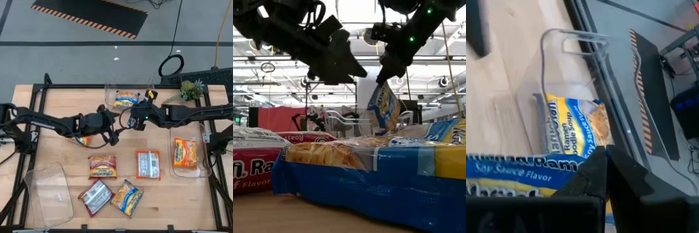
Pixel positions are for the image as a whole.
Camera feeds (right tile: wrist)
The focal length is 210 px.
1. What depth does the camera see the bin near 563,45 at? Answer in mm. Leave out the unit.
369
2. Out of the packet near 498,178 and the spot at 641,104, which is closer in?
packet near 498,178
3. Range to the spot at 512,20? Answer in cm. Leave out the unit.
32.6
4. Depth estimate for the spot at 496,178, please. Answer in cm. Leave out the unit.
12.1
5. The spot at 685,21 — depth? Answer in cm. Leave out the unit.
355.6
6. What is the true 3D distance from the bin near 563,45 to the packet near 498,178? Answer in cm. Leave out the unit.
29.7
